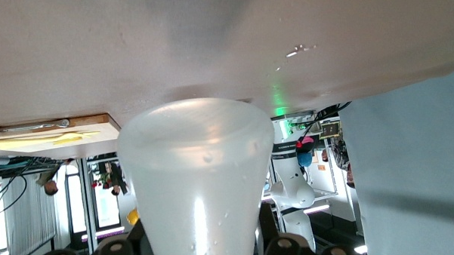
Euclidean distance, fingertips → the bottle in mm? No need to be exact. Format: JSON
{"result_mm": 70}
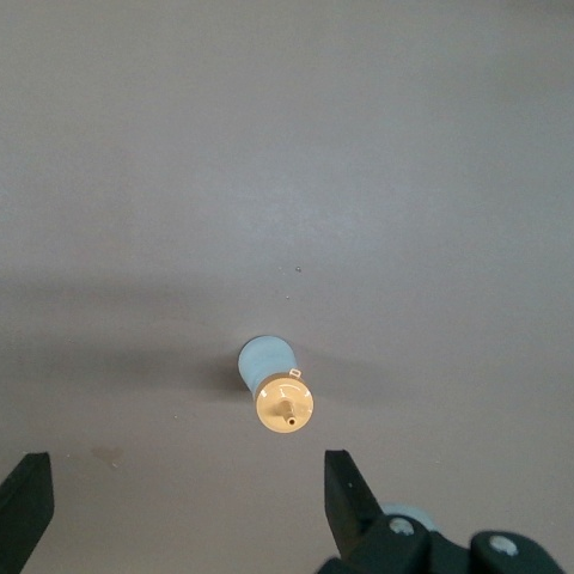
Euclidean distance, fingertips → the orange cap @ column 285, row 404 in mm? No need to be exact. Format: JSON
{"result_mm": 275}
